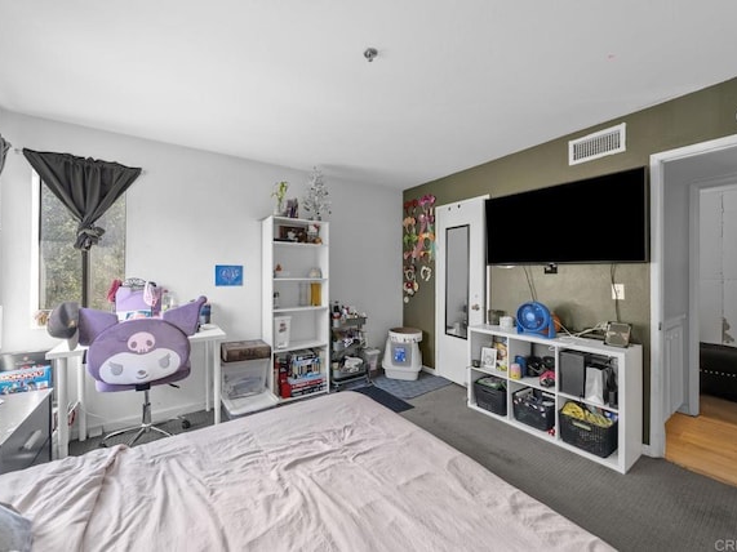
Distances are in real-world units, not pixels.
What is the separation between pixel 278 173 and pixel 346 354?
2.19 meters

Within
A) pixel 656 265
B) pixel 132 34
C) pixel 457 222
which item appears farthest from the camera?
pixel 457 222

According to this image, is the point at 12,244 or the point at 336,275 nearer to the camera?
the point at 12,244

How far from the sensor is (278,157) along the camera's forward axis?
3171 millimetres

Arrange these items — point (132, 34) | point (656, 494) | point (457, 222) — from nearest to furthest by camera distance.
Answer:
point (132, 34), point (656, 494), point (457, 222)

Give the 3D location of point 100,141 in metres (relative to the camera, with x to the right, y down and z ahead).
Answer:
(-2.20, -1.10, 2.50)

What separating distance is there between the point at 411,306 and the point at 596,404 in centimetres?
233

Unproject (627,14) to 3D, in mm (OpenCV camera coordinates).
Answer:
(1176, -1192, 1528)

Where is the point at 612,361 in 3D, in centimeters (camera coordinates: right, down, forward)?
(177, 63, 245)

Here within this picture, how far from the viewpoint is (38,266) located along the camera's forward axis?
2.32 m

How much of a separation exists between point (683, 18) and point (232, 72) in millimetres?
2267

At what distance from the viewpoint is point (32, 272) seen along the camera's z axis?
89.7 inches

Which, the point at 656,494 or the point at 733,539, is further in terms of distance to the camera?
the point at 656,494

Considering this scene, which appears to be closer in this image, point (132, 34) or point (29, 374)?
point (132, 34)

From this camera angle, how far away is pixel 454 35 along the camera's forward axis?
1619 millimetres

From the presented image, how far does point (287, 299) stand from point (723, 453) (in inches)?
146

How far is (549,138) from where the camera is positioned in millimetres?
2878

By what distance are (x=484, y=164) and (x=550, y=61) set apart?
64.2 inches

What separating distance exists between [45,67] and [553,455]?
4.06 meters

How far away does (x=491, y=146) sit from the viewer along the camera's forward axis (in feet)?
9.90

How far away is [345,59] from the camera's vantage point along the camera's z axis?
1.76m

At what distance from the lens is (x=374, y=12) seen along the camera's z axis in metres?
1.45

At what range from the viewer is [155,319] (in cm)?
197
